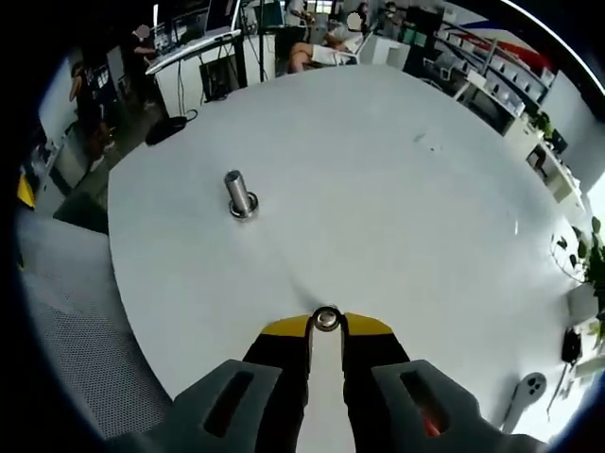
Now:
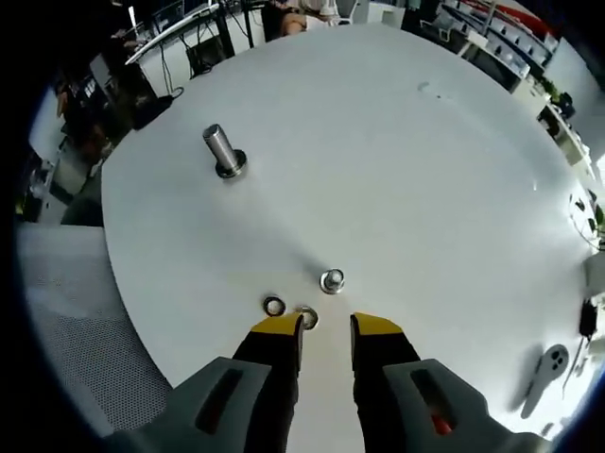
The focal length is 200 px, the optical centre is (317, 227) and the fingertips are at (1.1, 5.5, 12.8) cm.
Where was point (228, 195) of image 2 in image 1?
[239, 235]
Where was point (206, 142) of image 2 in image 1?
[226, 185]
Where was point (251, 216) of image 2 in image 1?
[260, 255]
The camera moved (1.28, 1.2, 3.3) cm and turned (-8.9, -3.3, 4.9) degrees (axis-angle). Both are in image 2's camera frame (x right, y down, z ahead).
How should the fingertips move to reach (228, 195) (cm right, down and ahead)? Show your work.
Match in image 1: (239, 235)
Lens distortion: too large to triangulate
Depth ≈ 18.6 cm
Right of the camera ≈ -9.0 cm
Down from the camera ≈ -3.2 cm
Offset = (right, down, depth) - fingertips = (-9.0, -3.2, 18.6) - (1.1, 5.5, 12.8) = (-10.1, -8.7, 5.8) cm
If I closed now, would that point be between the fingertips? no
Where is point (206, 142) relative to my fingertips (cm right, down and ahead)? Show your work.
Match in image 1: (226, 185)
Lens distortion: too large to triangulate
Depth ≈ 13.9 cm
Right of the camera ≈ -9.4 cm
Down from the camera ≈ -7.2 cm
Offset = (right, down, depth) - fingertips = (-9.4, -7.2, 13.9) - (1.1, 5.5, 12.8) = (-10.5, -12.7, 1.1) cm
If I closed now, would that point be between the fingertips? no
